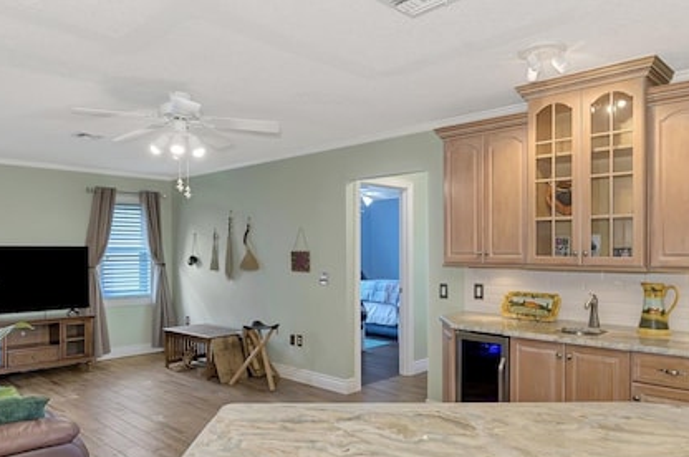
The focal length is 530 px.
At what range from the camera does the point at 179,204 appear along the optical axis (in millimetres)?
7751

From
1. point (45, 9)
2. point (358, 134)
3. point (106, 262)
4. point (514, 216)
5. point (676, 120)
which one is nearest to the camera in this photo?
point (45, 9)

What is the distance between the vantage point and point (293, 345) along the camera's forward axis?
19.5 feet

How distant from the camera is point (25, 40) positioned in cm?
278

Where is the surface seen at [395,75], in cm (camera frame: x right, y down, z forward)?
(31, -95, 333)

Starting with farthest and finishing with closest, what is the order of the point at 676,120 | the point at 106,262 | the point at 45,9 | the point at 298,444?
the point at 106,262
the point at 676,120
the point at 45,9
the point at 298,444

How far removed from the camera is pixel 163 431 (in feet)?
14.2

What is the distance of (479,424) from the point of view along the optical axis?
58.7 inches

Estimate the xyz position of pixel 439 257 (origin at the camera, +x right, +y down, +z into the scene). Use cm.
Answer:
(82, 25, 458)

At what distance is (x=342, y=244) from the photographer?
5.42 m

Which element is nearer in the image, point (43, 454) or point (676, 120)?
point (43, 454)

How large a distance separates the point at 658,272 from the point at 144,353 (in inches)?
253

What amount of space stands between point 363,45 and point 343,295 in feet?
10.0

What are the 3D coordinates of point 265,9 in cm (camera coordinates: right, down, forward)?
(-35, -98, 243)

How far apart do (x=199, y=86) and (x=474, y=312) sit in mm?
2714

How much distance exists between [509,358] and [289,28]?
8.00 ft

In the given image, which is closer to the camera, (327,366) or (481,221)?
(481,221)

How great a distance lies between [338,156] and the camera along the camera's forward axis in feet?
17.9

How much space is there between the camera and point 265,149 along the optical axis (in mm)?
5781

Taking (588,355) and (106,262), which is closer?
(588,355)

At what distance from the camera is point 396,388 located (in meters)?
5.52

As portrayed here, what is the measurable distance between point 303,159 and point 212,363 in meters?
2.47

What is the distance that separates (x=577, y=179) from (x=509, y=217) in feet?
1.82
